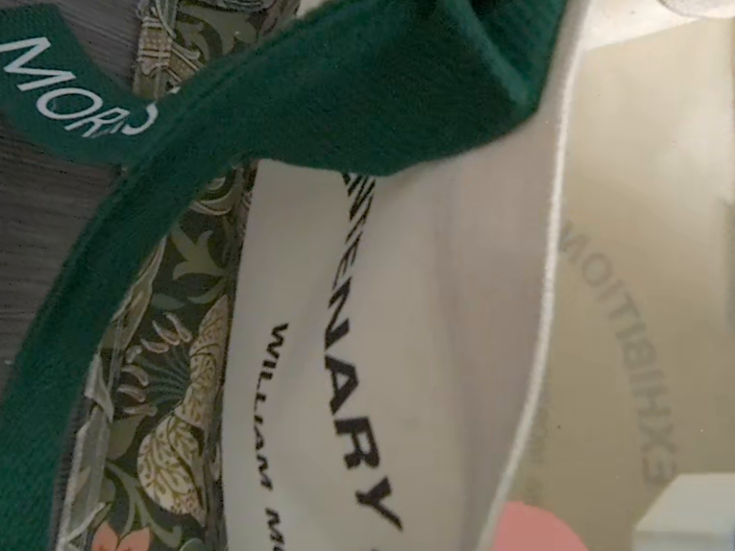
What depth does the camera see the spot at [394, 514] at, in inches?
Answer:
4
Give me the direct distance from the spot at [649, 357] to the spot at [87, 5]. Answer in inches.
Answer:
9
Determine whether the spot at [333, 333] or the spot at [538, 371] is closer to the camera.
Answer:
spot at [538, 371]
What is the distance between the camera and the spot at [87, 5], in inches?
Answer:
10
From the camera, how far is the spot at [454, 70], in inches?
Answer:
3
